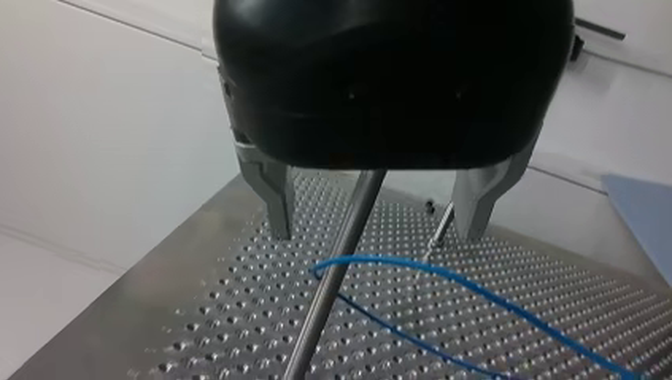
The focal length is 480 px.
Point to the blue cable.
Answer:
(444, 275)

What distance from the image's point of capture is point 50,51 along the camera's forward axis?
1.19m

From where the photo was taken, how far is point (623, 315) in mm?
563

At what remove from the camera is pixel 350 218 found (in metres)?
0.24

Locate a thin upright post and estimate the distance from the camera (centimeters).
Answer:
[332,279], 24.7 centimeters

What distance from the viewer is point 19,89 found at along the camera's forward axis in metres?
1.23

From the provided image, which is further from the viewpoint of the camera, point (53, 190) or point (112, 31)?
point (53, 190)

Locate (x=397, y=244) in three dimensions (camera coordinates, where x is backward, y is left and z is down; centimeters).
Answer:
(-54.0, -7.0, 6.1)

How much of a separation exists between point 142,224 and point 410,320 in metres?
1.09

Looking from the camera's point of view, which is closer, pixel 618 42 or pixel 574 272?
pixel 574 272

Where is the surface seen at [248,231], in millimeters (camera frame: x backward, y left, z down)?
(-453, 82, 39)

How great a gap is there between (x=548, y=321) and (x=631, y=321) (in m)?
0.15

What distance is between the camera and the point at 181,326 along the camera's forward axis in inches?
12.03

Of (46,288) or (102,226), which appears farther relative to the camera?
(102,226)

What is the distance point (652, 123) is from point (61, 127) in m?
1.55

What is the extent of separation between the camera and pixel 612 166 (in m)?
1.35

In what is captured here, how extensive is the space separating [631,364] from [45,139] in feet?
4.42

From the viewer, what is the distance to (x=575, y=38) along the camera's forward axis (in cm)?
120.9

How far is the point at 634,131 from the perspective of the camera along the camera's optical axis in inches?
51.60
